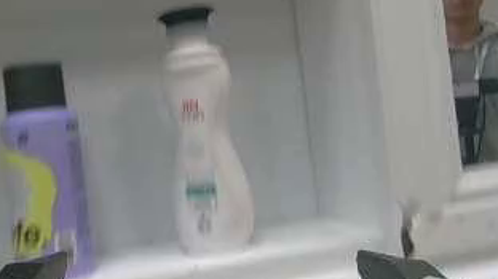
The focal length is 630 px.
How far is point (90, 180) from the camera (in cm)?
42.5
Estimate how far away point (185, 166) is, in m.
0.375
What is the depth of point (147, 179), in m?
0.434
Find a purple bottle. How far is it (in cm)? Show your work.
Location: (39, 126)
Opposite edges: (15, 173), (81, 168)
Size in pixels = √((81 - 15)² + (173 - 168)²) = 66 px
Physical size ≈ 3.7 cm
Distance = focal length · physical size / size in pixels = 630 · 3.7 / 66 = 35.3 cm
